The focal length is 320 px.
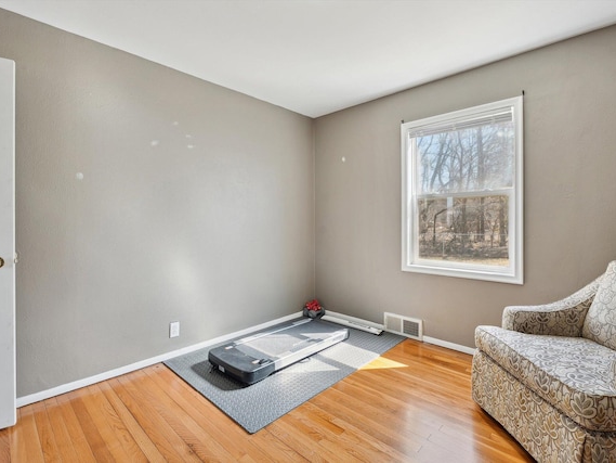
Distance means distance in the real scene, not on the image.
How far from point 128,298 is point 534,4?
11.1ft

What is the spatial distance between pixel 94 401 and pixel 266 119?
9.34 feet

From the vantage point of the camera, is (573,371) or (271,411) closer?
(573,371)

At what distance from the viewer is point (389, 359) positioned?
2.72m

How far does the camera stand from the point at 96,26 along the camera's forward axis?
2.14m

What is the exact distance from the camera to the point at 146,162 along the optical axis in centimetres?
256

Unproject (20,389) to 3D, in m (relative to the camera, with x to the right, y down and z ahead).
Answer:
(-1.81, 0.99, 2.02)

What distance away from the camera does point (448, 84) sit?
2.88 m

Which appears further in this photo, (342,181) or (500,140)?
(342,181)

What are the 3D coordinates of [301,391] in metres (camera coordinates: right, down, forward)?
(-0.04, 1.10, 2.20)

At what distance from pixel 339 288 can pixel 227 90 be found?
7.98 ft

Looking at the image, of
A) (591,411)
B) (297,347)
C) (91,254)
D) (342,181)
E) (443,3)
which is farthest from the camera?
(342,181)

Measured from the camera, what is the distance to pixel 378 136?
11.1ft

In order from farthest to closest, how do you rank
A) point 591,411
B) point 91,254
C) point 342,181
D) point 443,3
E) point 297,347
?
1. point 342,181
2. point 297,347
3. point 91,254
4. point 443,3
5. point 591,411

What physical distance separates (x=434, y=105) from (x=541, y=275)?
1.70m

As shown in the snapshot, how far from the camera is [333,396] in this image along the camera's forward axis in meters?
2.15

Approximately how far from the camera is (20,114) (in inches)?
79.2

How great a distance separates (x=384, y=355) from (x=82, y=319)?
236cm

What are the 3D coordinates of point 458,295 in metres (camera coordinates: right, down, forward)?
(1.34, 0.57, 2.85)

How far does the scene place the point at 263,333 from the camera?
3200 mm

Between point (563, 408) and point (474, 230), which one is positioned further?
point (474, 230)

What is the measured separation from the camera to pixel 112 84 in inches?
94.1

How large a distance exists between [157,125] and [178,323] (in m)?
1.67
